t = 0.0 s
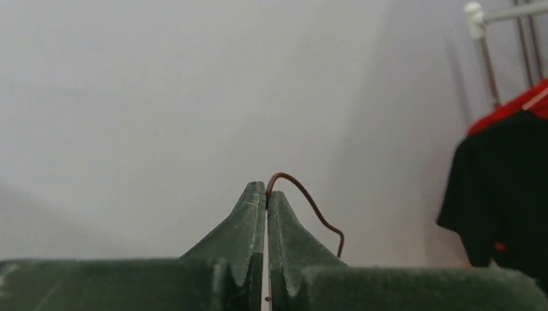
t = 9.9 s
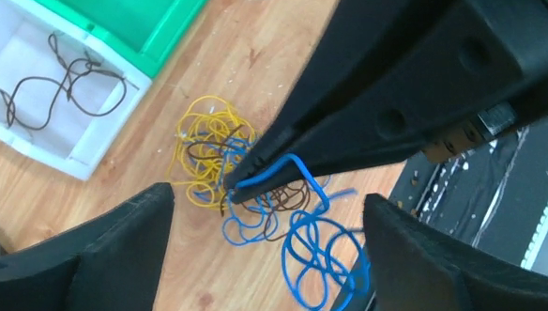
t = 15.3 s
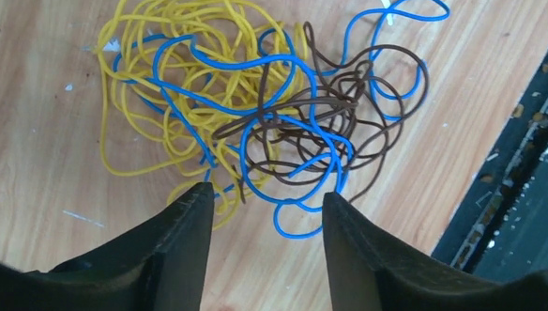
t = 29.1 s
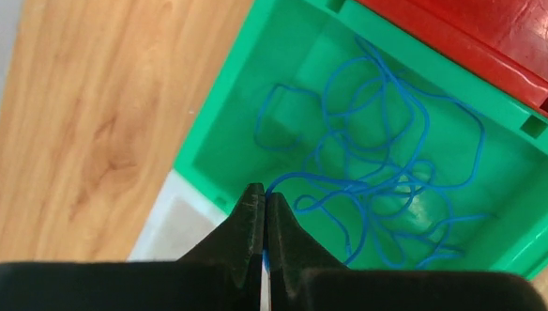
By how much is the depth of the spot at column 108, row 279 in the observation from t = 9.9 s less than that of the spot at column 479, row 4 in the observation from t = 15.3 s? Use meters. 0.125m
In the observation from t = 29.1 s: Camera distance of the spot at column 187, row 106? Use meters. Approximately 0.305m
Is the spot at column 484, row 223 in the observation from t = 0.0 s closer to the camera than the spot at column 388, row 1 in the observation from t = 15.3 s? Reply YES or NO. NO
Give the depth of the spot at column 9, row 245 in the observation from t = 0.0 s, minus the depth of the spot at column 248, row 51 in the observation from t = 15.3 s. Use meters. 0.386m
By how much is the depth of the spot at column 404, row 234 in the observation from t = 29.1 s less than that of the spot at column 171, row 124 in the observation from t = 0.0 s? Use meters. 0.388m
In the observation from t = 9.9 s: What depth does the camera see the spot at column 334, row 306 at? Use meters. Approximately 0.422m
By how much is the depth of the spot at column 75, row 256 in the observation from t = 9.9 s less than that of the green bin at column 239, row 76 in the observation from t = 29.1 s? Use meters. 0.114m
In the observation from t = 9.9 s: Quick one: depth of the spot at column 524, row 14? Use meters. Approximately 0.082m
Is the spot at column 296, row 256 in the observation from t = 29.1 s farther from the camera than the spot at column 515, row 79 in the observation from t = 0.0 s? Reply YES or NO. NO
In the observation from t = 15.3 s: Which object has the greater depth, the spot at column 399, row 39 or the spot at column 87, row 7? The spot at column 399, row 39
